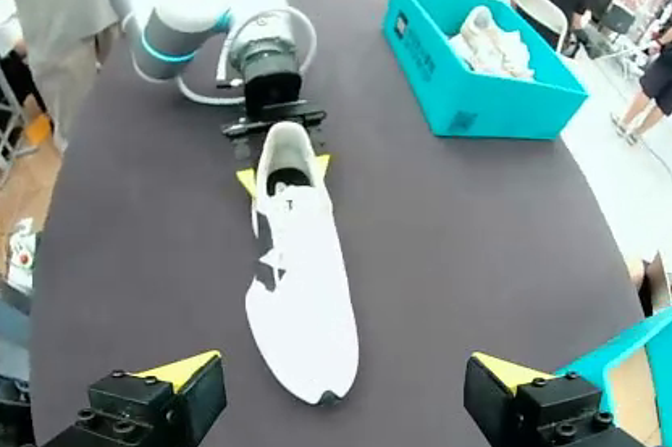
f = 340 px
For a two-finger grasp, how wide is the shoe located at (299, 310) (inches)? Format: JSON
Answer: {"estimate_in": 3.6}
